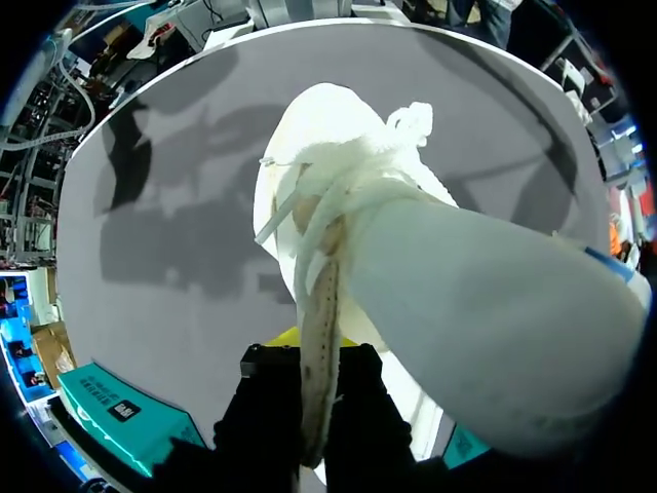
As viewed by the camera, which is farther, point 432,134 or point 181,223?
point 181,223

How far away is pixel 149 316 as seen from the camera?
0.23 metres

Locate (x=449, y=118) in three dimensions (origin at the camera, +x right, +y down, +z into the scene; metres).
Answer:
(0.160, -0.156, 0.200)

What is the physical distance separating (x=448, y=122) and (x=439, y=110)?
0.02 meters

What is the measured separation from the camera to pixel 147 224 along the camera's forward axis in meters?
0.23

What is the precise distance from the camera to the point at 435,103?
0.662 feet

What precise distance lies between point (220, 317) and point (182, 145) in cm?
23.2

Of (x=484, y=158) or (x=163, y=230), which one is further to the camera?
(x=163, y=230)

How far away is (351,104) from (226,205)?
0.18 metres

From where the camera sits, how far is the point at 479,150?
19.5 cm

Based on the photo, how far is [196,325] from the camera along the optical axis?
0.22 meters

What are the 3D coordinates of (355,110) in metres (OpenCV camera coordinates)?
(0.040, -0.150, 0.207)

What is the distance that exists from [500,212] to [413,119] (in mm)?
151

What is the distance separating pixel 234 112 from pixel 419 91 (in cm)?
23.8

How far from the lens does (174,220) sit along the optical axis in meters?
0.23

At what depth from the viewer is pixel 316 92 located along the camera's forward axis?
21.3 cm

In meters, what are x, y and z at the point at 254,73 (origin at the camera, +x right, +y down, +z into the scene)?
(-0.093, -0.243, 0.227)

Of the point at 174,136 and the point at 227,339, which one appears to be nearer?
the point at 227,339

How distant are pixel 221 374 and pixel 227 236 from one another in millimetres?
170

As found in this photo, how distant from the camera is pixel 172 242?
0.23 meters

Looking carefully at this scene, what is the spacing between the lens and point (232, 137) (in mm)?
223
